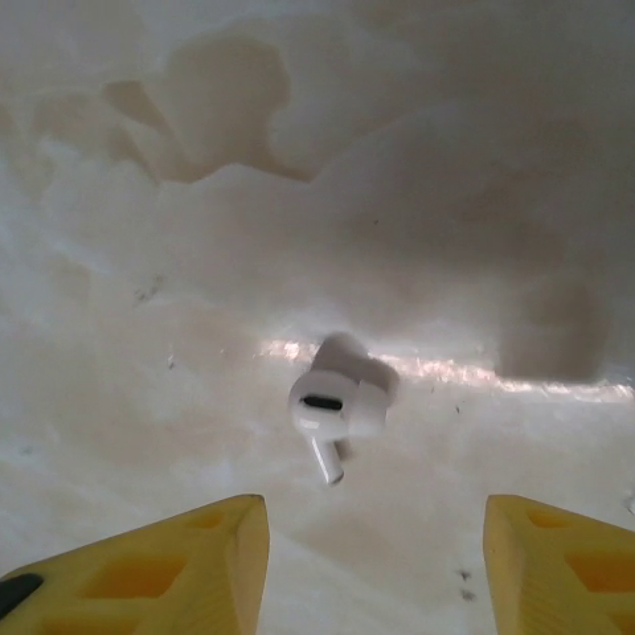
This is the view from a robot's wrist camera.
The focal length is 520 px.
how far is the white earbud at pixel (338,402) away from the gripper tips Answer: My estimate: 1.3 inches.
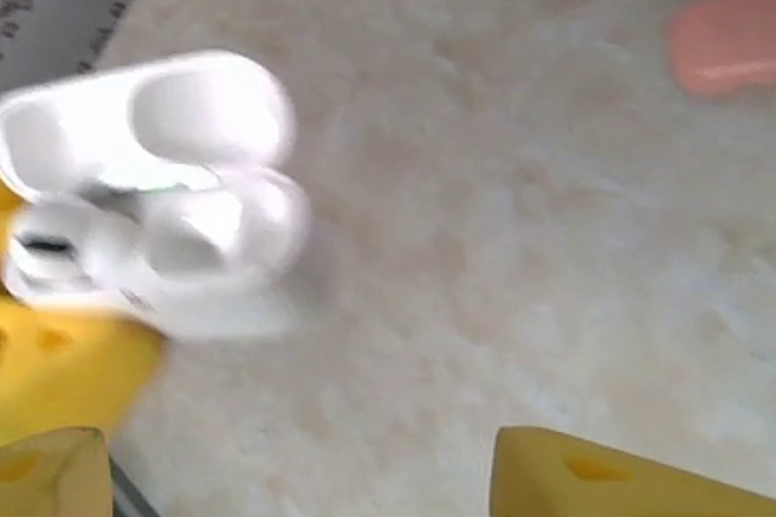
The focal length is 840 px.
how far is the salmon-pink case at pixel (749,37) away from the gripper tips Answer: My estimate: 13.0 inches.
